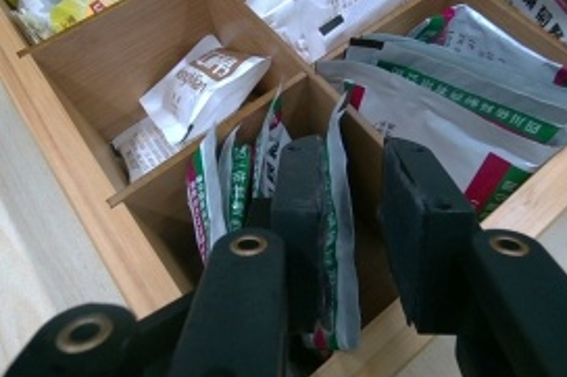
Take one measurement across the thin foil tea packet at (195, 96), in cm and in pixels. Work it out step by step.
Real span ≈ 4.2 cm
Endpoints: (164, 127), (242, 52)
Span in the image = sqrt((242 - 164)^2 + (127 - 52)^2) = 108 px
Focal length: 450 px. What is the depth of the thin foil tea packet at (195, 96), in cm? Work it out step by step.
Distance from the camera = focal length * real span / span in the image = 450 * 4.2 / 108 = 17.5 cm
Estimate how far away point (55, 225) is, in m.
0.20
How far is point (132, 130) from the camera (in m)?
0.21
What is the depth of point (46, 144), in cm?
13.5
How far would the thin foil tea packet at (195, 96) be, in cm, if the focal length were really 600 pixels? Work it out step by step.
Distance from the camera = focal length * real span / span in the image = 600 * 4.2 / 108 = 23.3 cm
